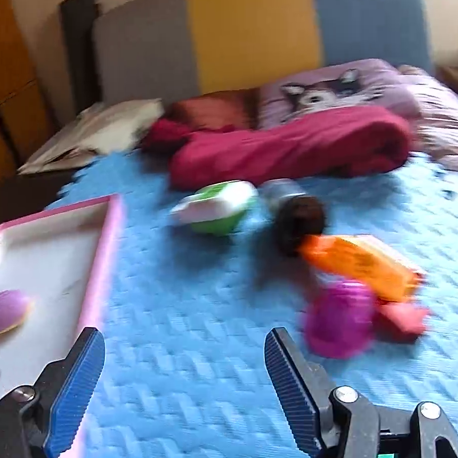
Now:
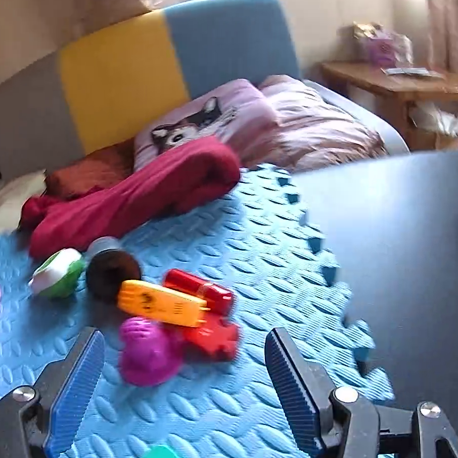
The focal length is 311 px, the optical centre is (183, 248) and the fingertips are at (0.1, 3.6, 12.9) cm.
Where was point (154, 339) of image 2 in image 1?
[365, 307]
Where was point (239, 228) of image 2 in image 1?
[409, 210]
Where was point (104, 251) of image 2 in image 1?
[301, 195]
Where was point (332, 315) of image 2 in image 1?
out of view
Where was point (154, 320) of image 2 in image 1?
[367, 286]
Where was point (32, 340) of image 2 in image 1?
[175, 279]
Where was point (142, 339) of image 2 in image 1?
[355, 305]
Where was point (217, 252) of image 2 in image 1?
[392, 228]
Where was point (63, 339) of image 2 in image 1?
[221, 285]
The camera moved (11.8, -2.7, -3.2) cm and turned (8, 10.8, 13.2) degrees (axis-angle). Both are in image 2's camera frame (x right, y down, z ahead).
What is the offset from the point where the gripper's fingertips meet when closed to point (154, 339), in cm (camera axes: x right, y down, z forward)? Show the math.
Same point in image 1: (365, 307)
Lens distortion: too large to triangulate
Depth ≈ 22.6 cm
Right of the camera ≈ -2.1 cm
Down from the camera ≈ 6.8 cm
Offset = (right, down, depth) - fingertips = (-2.1, 6.8, 22.6) - (0.1, 3.6, 12.9) = (-2.2, 3.2, 9.7) cm
Would the fingertips close on that exact spot? no
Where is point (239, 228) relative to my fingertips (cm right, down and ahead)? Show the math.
Same point in image 1: (409, 210)
Lens distortion: too large to triangulate
Depth ≈ 35.8 cm
Right of the camera ≈ 6.6 cm
Down from the camera ≈ -2.3 cm
Offset = (right, down, depth) - fingertips = (6.6, -2.3, 35.8) - (0.1, 3.6, 12.9) = (6.5, -5.9, 22.9) cm
Would the fingertips close on that exact spot? no
